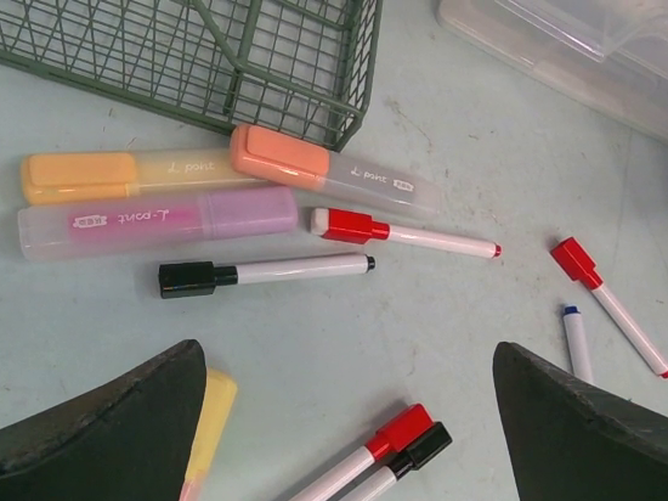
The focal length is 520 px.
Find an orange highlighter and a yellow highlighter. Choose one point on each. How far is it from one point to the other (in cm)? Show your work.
Orange highlighter: pixel (271, 157), depth ≈ 23.9 cm
Yellow highlighter: pixel (78, 176), depth ≈ 22.0 cm
Gap in the image plane ≈ 8.0 cm
Depth gap = 23.9 - 22.0 = 1.9 cm
Distance = √(gap in the image plane² + depth gap²) = √(8.0² + 1.9²) = 8.2 cm
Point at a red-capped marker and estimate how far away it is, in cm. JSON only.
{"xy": [569, 252], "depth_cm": 31.4}
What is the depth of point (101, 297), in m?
0.225
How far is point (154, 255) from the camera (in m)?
0.238
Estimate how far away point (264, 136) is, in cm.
23.7
